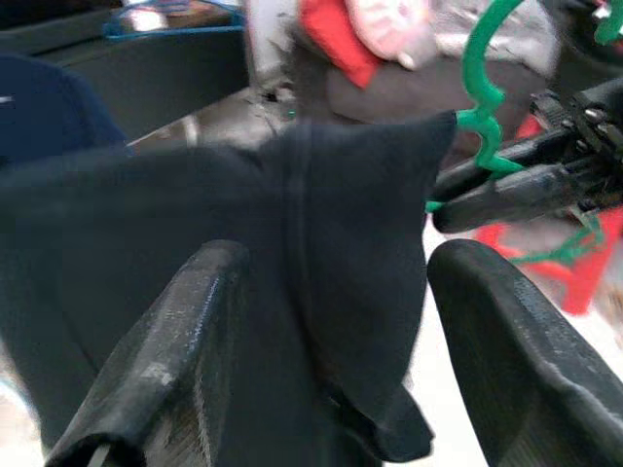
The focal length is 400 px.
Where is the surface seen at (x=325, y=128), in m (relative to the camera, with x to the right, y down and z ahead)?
(0.005, -0.040, 0.149)

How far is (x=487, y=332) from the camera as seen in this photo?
7.0 centimetres

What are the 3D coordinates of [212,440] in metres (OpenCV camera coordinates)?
(-0.018, 0.036, 0.068)

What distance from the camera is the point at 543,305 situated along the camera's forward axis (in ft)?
0.222

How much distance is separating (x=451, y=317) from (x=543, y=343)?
0.029 meters

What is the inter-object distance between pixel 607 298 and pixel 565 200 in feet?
3.344

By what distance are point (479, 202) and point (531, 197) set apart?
0.023 meters

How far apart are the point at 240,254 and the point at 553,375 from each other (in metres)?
0.066

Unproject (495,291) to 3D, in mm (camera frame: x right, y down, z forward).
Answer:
(33, 11, 71)

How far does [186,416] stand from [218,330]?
1.5cm

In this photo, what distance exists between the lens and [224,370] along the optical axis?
0.235 ft

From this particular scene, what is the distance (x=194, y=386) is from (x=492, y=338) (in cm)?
5.1

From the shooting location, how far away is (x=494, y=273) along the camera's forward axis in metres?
0.076

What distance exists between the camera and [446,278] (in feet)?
0.303

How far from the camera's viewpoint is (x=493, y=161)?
187mm

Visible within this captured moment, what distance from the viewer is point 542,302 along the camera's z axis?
69 millimetres

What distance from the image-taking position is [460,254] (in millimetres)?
89

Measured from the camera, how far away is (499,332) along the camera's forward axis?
66 mm
